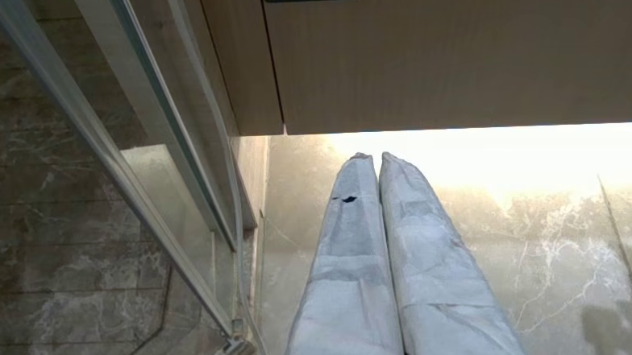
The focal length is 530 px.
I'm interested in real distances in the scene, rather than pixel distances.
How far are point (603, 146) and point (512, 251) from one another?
0.235 m

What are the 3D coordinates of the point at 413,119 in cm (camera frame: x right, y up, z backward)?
(11.8, 7.0, -61.9)

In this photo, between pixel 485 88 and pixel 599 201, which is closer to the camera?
pixel 485 88

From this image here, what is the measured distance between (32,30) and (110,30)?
0.088m

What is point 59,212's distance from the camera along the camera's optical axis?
0.767 meters

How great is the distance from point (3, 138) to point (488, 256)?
769mm

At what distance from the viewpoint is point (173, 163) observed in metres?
0.500

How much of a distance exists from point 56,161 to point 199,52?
0.451 meters

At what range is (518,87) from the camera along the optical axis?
0.580m

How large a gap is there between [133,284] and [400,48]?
46.7 cm

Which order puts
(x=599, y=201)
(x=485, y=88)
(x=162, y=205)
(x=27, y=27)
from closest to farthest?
(x=27, y=27) < (x=162, y=205) < (x=485, y=88) < (x=599, y=201)

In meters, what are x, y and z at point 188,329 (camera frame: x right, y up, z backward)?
(-0.164, -0.196, -0.667)

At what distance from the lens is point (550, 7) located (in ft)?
1.614

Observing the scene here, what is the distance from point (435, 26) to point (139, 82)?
0.283 meters

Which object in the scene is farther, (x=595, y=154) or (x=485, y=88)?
(x=595, y=154)

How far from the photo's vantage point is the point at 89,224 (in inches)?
29.70

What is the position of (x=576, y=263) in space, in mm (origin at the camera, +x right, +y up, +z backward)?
(354, -116, -687)

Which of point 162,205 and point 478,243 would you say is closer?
point 162,205

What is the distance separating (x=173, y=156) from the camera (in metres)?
0.501

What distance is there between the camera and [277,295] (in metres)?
0.713

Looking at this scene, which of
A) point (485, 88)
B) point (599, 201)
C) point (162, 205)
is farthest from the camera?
point (599, 201)

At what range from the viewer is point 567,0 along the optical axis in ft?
1.593

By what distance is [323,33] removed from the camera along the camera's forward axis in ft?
1.689
